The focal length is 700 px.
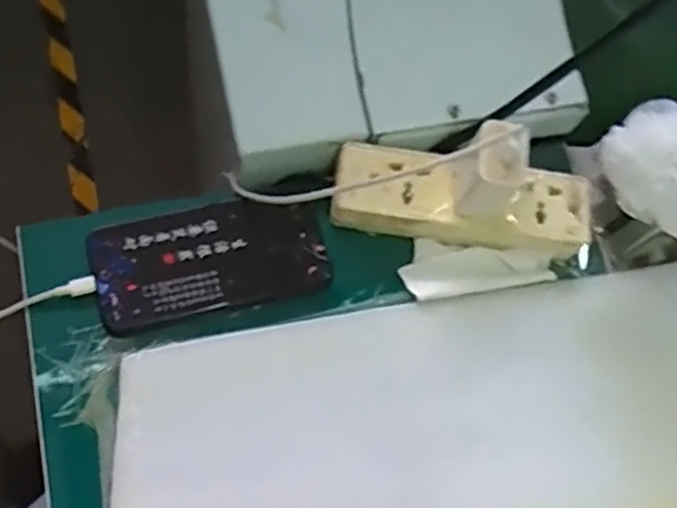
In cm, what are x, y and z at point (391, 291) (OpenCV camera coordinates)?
(3.4, 2.6, 48.2)

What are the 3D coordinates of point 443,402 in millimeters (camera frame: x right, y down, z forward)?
(65, 94, 445)

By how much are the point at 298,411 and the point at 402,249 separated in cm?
13.8

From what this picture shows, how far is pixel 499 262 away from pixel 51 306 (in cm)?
30.2

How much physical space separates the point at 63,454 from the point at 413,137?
311mm

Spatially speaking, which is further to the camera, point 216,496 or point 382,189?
point 382,189

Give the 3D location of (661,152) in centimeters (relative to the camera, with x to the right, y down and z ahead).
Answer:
(17.4, -5.4, 42.1)

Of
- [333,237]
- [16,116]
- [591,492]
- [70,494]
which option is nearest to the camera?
[70,494]

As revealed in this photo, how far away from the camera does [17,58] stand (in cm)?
116.2

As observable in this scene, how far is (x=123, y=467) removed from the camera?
404 mm

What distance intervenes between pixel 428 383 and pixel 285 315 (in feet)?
0.33

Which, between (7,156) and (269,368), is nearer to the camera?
(269,368)

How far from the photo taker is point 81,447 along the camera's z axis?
409 mm

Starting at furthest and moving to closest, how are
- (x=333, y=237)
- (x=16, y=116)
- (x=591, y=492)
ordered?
(x=16, y=116), (x=333, y=237), (x=591, y=492)

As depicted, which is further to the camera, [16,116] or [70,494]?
[16,116]

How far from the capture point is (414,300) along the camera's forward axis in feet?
1.56

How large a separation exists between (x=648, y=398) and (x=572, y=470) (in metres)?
0.07

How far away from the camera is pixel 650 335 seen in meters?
0.47

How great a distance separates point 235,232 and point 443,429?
0.607 ft

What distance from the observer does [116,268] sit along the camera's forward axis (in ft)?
1.46

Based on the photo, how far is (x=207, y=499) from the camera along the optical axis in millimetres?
406

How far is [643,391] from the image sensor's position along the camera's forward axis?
18.22 inches

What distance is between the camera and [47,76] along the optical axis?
4.067 ft
